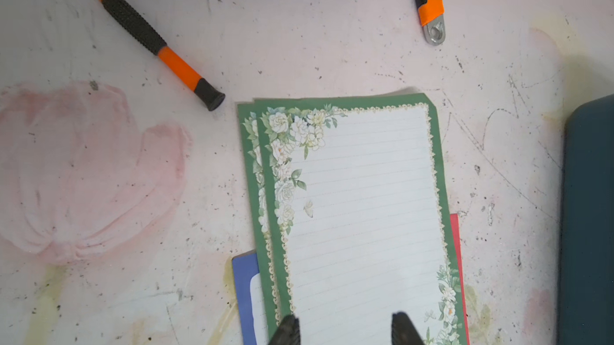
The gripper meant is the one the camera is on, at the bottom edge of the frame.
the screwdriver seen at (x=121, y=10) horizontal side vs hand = left
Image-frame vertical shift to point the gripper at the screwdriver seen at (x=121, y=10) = up
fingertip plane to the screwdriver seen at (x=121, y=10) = 15 cm
